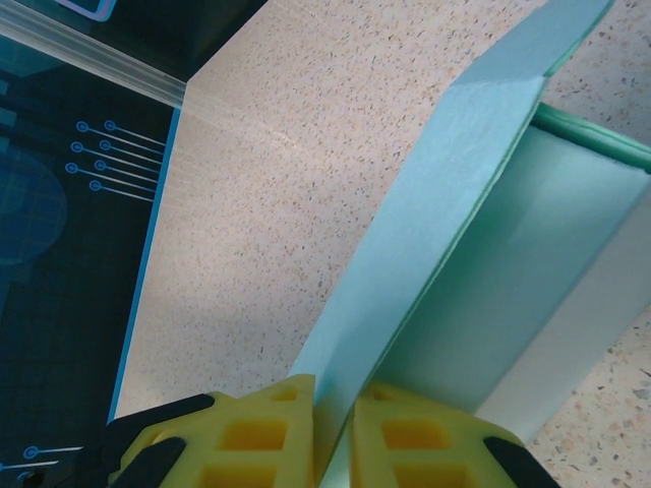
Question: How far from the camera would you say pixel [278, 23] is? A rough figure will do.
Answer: About 45 centimetres.

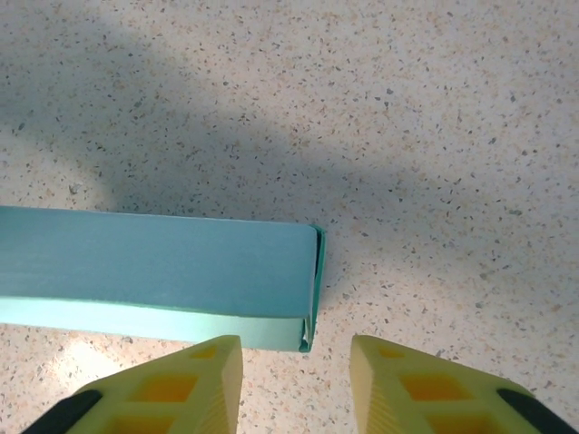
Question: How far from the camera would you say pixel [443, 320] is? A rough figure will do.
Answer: About 21 centimetres.

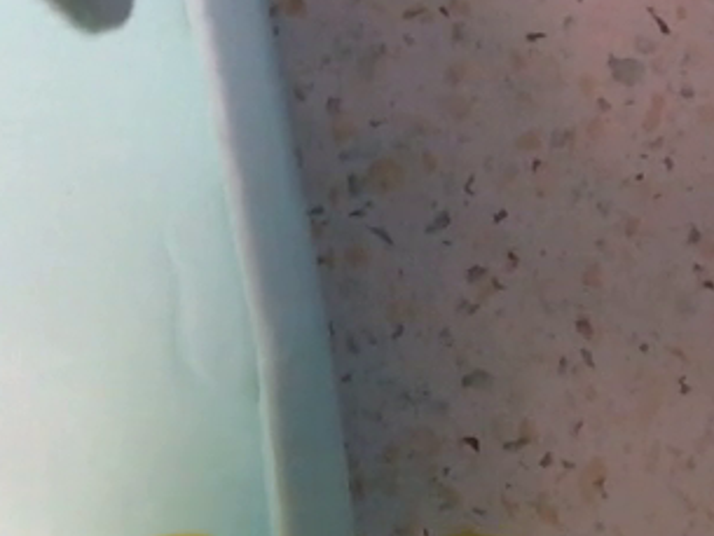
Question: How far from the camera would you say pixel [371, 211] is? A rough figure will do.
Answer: About 12 centimetres.

